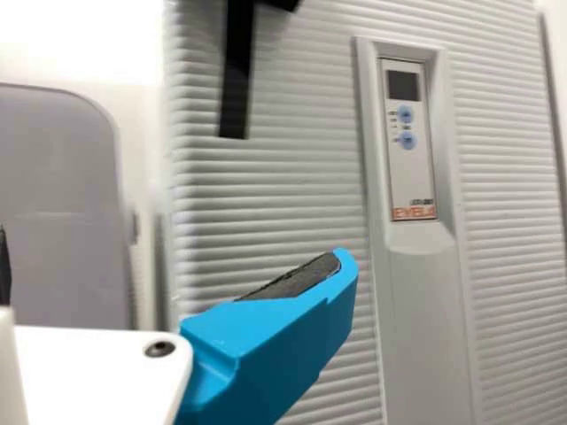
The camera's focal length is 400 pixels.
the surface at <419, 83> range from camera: 0.201 metres
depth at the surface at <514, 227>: 0.208 metres
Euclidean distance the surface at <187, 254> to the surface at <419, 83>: 0.140 metres
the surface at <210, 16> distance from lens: 0.171 metres
